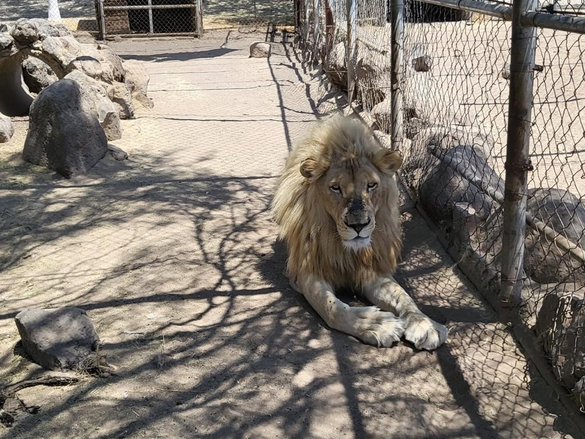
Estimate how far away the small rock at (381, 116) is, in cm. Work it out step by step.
Opposite edges: (389, 95), (389, 133)
Physical size ~ 39.7 cm
Size in the image = 133 - 95 = 38 px
Focal length ~ 660 px
Distance from the camera = focal length * physical size / size in the image = 660 * 39.7 / 38 = 689.5 cm
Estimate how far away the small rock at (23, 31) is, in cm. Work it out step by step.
Opposite edges: (10, 31), (39, 31)
Physical size ~ 33.7 cm
Size in the image = 39 - 10 = 29 px
Distance from the camera = focal length * physical size / size in the image = 660 * 33.7 / 29 = 767.0 cm
